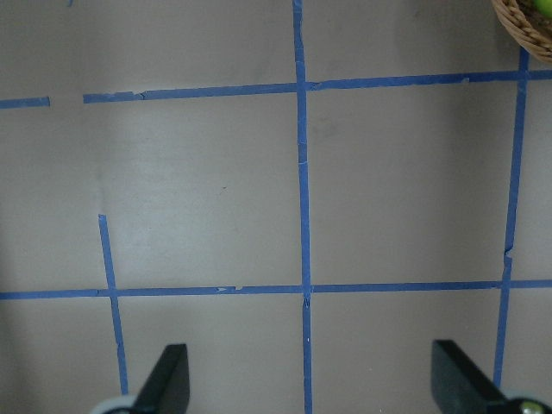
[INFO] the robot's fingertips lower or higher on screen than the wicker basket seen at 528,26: lower
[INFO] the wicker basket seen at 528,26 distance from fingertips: 35.8 cm
